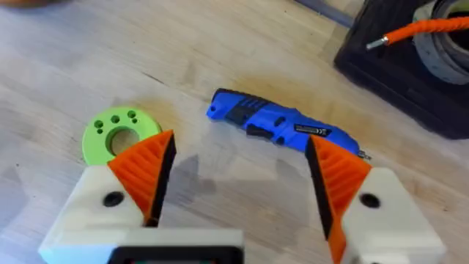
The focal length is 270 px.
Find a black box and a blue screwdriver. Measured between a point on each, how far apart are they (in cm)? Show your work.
Black box: at (410, 66), depth ≈ 36.7 cm
Blue screwdriver: at (282, 126), depth ≈ 33.5 cm
Gap in the image plane ≈ 20.0 cm
Depth gap = 36.7 − 33.5 = 3.2 cm
Distance = √(gap in the image plane² + depth gap²) = √(20.0² + 3.2²) = 20.3 cm
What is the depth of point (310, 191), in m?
0.366
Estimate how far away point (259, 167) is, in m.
0.361
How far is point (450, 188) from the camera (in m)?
0.407
